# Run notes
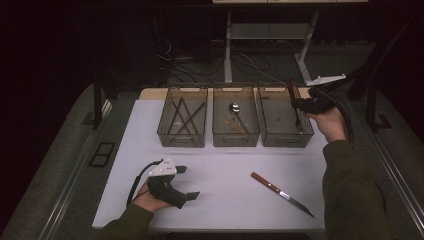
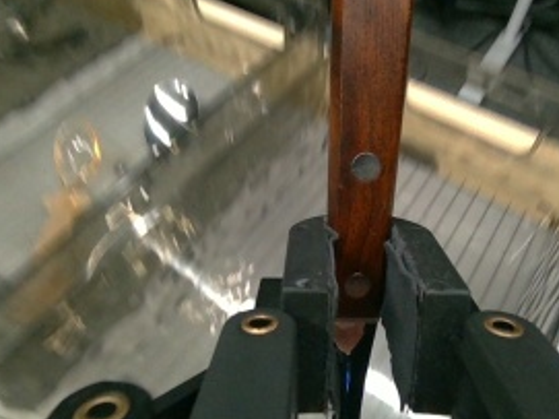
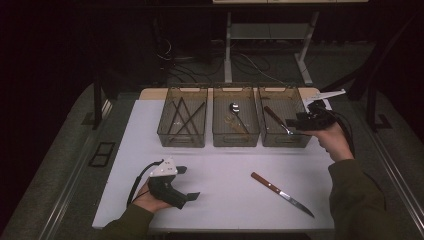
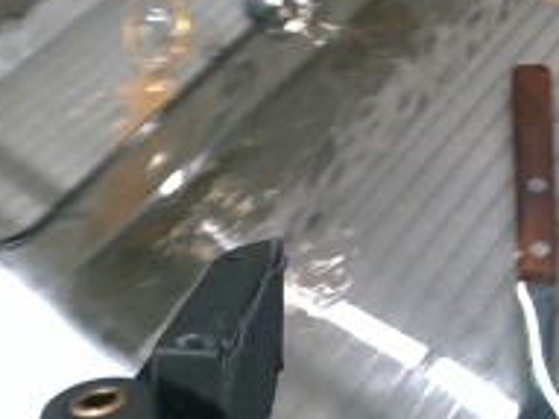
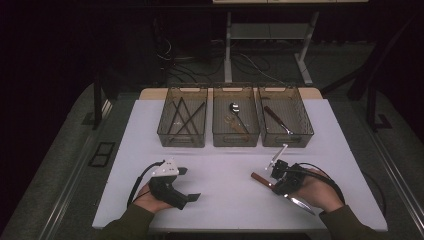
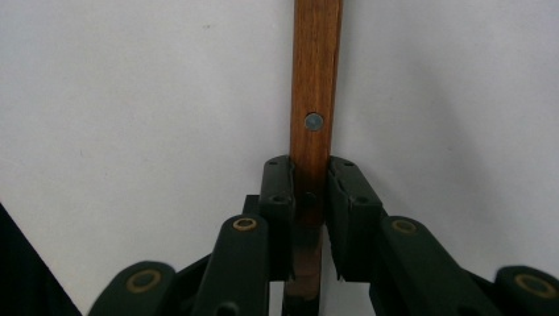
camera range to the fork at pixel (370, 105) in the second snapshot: 3 inches.
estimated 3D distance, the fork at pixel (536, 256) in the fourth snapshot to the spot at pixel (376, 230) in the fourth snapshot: 2 inches.
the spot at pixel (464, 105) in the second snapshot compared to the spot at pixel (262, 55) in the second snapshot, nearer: The spot at pixel (464, 105) in the second snapshot.
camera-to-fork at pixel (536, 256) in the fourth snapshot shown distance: 8 inches.
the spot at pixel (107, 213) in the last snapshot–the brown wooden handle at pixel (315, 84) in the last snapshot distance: 4 inches.
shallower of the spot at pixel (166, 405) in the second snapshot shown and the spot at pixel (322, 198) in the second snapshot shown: The spot at pixel (166, 405) in the second snapshot shown.
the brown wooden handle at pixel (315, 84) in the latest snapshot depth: 3 inches.
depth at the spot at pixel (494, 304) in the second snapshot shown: 9 inches.
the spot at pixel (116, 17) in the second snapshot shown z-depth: 15 inches.
